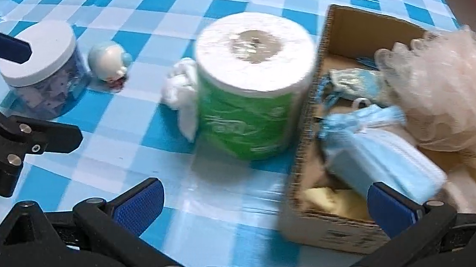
Prompt: To carry something from the jar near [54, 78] over to the toilet roll, which direction in the camera image does the arm travel, left or right?
Response: right

Prompt: A person stands across from the camera looking straight at it. To that person, is the jar on the right or left side of the toilet roll?
Response: right

